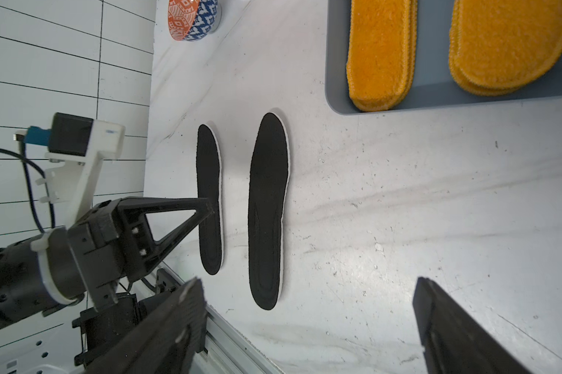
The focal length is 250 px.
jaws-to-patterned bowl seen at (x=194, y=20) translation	left by 182 mm; up by 87 mm; forward by 366 mm
